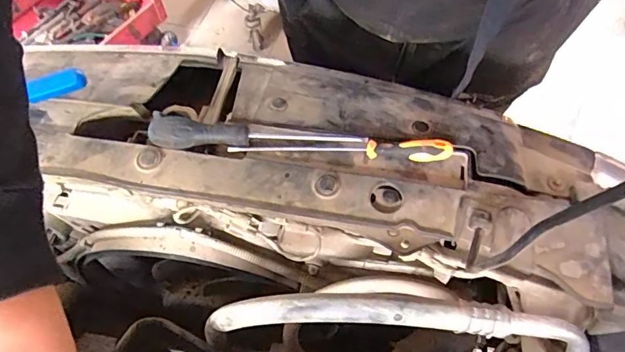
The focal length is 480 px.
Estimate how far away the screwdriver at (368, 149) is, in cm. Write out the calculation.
Edges: (227, 151), (454, 151)
Real size parallel to the image plane ≈ 23.4 cm
Size in the image = 454 - 227 = 227 px
Depth = focal length · real size / size in the image = 480 · 23.4 / 227 = 49.5 cm
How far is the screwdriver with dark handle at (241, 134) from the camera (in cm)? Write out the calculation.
Edges: (151, 116), (365, 143)
Real size parallel to the image plane ≈ 22.6 cm
Size in the image = √((365 - 151)² + (143 - 116)²) = 216 px
Depth = focal length · real size / size in the image = 480 · 22.6 / 216 = 50.2 cm
